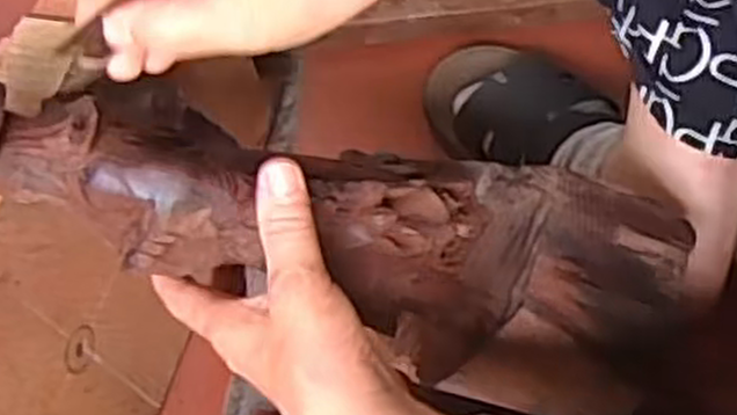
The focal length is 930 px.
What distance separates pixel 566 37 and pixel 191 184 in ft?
1.34

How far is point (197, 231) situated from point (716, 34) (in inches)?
10.48

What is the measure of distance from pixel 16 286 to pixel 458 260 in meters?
0.21

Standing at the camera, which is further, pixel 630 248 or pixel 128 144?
pixel 630 248

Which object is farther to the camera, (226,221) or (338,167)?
(338,167)

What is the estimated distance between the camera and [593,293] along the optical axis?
1.463 feet

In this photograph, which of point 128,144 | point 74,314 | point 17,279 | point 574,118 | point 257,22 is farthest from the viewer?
point 574,118

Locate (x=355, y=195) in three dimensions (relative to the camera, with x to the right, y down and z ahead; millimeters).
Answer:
(-6, -6, 430)

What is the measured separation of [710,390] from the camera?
57.8cm

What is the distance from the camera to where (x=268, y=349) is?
373mm

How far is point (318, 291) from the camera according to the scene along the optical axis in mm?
372

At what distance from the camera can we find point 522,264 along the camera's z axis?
1.443 ft

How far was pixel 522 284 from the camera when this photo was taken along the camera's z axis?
436 mm

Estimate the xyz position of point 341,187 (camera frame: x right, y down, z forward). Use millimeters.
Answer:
(-13, -9, 430)

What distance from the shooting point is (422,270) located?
1.480ft

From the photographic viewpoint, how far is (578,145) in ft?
1.84

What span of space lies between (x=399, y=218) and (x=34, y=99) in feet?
0.59

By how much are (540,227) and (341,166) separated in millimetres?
102

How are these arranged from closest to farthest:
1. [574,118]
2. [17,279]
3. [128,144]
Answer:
[128,144] → [17,279] → [574,118]

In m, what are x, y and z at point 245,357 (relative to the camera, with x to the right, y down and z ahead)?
(-0.052, 0.063, 0.386)

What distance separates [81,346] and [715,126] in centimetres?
35.2

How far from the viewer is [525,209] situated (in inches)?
17.61
